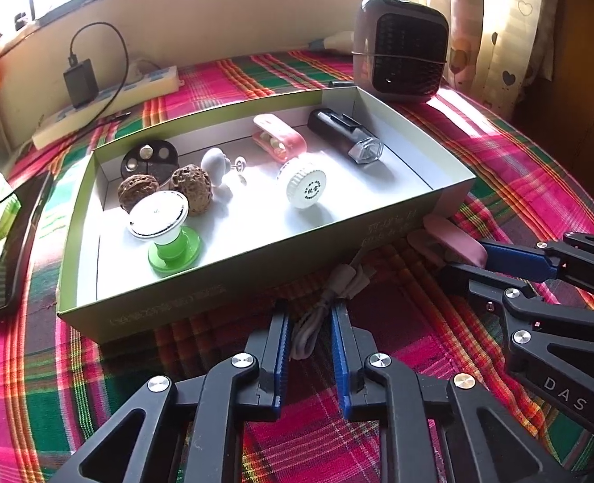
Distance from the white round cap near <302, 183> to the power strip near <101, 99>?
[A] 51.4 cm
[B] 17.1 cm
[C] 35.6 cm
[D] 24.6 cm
C

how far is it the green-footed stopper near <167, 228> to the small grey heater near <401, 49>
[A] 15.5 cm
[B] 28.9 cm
B

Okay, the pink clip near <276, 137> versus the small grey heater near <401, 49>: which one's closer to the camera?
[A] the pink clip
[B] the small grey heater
A

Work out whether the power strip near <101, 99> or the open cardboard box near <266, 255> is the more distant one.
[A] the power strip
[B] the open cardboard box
A

